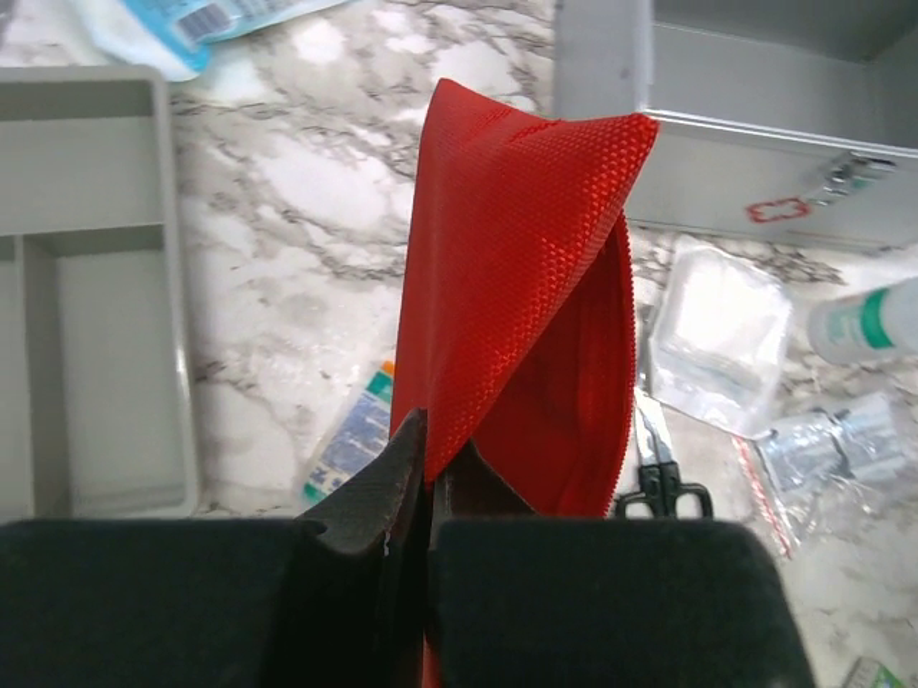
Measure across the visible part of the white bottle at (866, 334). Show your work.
Actual size ~ 4.0 cm
Opposite edges: (860, 295), (871, 358)
Apparent size = sqrt((871 - 860)**2 + (358 - 295)**2) = 64 px
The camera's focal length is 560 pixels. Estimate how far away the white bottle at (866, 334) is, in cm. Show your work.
Distance from the camera = focal length * actual size / apparent size = 560 * 4.0 / 64 = 35.0 cm
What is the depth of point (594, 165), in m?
0.089
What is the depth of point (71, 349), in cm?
29.6
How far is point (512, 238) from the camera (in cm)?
9.7
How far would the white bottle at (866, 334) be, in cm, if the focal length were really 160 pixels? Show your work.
Distance from the camera = focal length * actual size / apparent size = 160 * 4.0 / 64 = 10.0 cm
